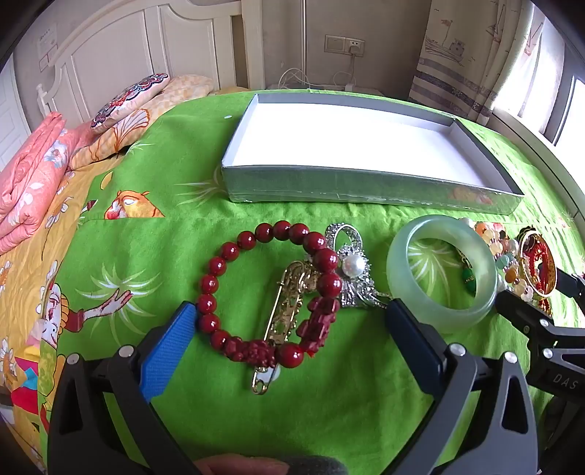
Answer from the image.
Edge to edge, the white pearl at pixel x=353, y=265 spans 0.012 meters.
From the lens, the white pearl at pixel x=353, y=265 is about 0.108 meters away.
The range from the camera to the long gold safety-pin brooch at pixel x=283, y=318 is 0.105 meters.
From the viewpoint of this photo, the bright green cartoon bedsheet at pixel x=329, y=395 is 0.087 meters away.
